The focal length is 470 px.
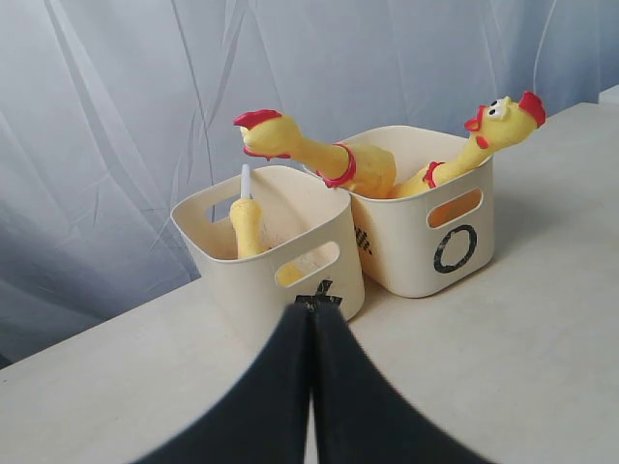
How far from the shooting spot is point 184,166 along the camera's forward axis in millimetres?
836

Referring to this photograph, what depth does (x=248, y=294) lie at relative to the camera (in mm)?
500

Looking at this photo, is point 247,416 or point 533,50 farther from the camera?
point 533,50

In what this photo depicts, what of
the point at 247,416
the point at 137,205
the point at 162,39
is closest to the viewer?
the point at 247,416

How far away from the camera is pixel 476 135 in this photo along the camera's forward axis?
0.499 meters

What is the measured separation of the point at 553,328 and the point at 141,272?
0.681 meters

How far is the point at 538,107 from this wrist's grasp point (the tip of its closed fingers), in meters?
0.413

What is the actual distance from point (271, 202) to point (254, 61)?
0.271 meters

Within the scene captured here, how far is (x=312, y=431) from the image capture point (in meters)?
0.439

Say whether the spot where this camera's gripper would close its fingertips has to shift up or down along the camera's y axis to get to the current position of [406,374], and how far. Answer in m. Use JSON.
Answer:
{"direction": "down", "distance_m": 0.135}

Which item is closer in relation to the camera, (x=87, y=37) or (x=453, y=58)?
(x=87, y=37)

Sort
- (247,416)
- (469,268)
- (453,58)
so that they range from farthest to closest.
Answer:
(453,58)
(469,268)
(247,416)

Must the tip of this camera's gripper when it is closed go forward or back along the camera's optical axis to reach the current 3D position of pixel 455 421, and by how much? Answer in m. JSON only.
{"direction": "forward", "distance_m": 0.306}

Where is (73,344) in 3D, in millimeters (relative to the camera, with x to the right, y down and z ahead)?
(-331, 189, 675)

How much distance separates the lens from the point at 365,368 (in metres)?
0.085

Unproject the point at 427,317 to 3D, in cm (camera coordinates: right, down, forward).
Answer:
(13.8, 12.5, 55.4)

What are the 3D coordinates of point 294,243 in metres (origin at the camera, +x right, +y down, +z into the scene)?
(-0.014, 0.034, 0.486)

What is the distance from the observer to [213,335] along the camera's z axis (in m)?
0.615

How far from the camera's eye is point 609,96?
1025 millimetres

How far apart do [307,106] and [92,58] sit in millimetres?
368

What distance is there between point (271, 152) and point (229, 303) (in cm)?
18.0

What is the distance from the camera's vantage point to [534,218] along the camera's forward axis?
0.685 metres

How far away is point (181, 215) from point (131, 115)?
0.757 feet

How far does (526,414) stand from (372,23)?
2.335 ft

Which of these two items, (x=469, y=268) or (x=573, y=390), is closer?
(x=573, y=390)

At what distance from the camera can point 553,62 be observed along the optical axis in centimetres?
106.9

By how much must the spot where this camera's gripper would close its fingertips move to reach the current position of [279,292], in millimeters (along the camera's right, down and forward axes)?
(-33, 55, 382)
